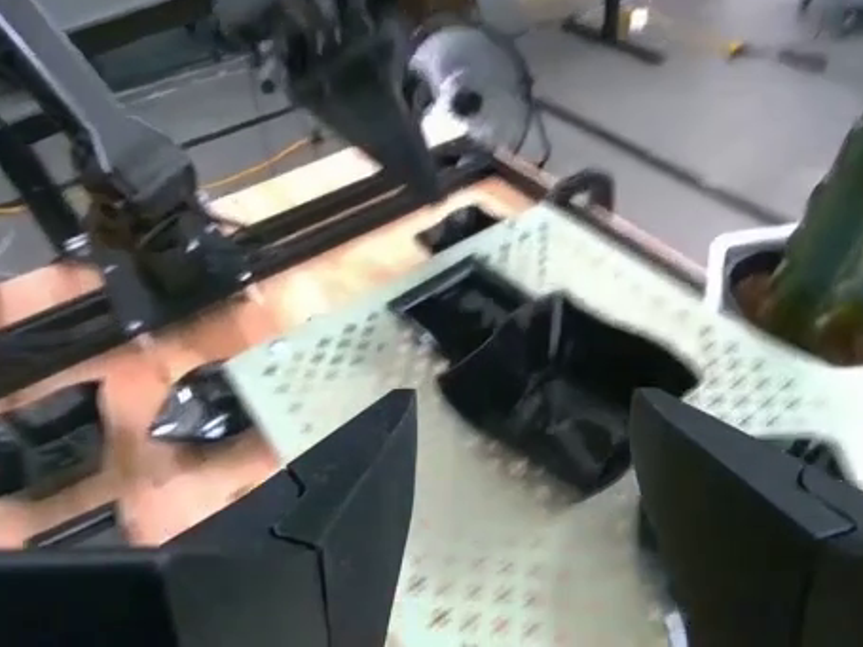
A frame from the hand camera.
The potted cactus seen at [827, 279] lies ahead of the gripper tips, along the gripper axis, by 21.0 centimeters.
The side-to-side move that centers the gripper on the potted cactus seen at [827, 279] is 17.5 centimeters to the right.
